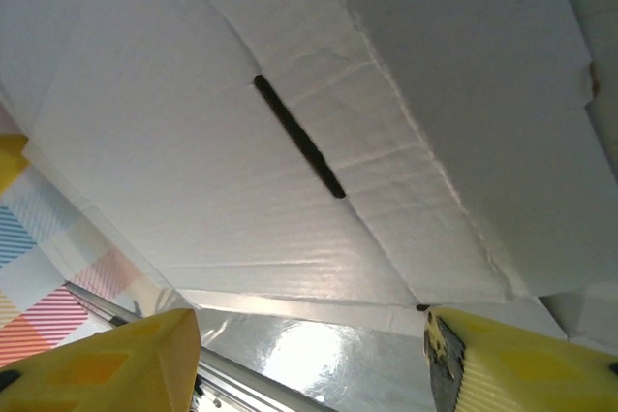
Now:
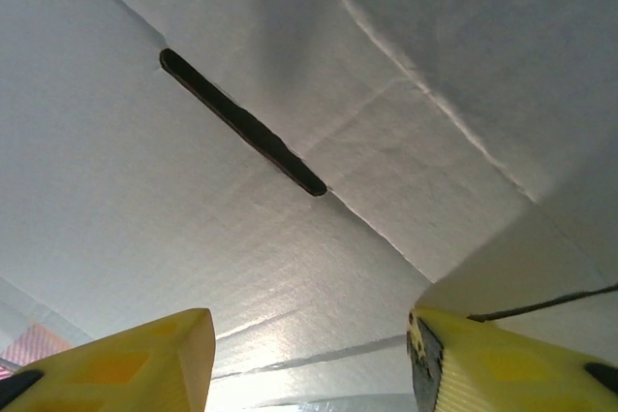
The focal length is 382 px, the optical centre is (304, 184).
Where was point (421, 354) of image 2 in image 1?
on the gripper
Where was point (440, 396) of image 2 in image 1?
on the gripper
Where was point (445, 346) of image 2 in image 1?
on the gripper
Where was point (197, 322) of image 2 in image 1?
on the gripper
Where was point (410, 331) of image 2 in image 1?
on the gripper
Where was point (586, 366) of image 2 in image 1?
on the gripper
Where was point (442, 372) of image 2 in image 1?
on the gripper
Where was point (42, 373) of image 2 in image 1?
on the gripper
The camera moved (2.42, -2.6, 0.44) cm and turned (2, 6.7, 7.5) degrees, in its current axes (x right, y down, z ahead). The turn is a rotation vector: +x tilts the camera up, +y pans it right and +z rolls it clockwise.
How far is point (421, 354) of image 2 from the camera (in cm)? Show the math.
In image 1: it moves with the camera, so can't triangulate
Depth ≈ 8.3 cm
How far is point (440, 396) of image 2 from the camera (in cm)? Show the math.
In image 1: it moves with the camera, so can't triangulate
Depth ≈ 7.2 cm
